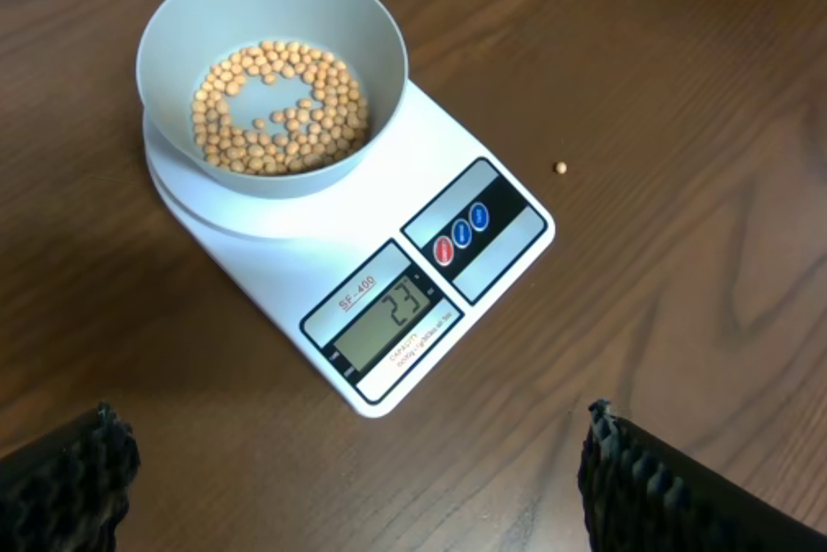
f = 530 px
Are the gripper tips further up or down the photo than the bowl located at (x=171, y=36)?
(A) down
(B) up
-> A
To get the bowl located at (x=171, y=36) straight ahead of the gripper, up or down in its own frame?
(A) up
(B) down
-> A
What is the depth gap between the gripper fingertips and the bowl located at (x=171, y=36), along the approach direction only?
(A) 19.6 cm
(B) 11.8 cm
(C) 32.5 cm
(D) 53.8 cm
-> A
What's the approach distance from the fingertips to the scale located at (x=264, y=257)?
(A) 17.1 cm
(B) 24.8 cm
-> A
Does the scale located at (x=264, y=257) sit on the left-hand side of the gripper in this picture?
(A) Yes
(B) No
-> A
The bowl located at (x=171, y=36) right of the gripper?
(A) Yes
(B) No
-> B
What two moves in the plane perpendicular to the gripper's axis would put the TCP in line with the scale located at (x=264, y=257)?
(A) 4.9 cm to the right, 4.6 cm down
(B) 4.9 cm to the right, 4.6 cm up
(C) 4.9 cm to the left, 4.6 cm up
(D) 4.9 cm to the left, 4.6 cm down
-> D
